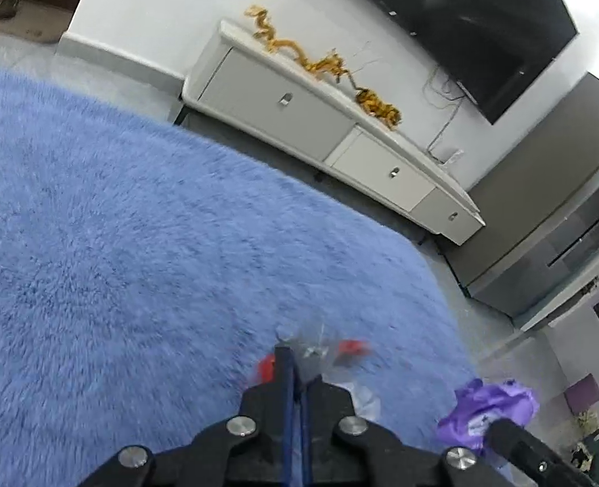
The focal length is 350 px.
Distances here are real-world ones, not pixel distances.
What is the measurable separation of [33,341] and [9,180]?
0.324 feet

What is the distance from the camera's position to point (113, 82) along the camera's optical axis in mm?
1150

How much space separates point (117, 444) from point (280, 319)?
12.6cm

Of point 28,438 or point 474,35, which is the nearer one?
point 28,438

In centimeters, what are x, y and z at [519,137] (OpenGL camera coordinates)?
(146.0, 72.5, -191.3)

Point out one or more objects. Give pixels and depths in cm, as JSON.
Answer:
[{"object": "blue shaggy rug", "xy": [47, 252], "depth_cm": 13.9}, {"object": "purple bag", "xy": [484, 411], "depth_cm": 16.6}]

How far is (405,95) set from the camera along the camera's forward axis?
5.210ft

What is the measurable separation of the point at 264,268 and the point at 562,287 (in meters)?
2.946

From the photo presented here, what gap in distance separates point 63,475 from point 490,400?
21.8 centimetres

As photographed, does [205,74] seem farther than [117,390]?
Yes

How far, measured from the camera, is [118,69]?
46.75 inches

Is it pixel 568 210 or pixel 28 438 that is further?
pixel 568 210

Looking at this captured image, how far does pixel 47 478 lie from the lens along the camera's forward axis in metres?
0.079

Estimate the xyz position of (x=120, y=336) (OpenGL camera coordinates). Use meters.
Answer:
(-0.082, -0.042, -0.141)

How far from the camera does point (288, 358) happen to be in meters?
0.114

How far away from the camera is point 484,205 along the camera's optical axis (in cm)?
205.9

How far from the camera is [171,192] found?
0.225m

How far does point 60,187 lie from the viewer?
16.7 cm
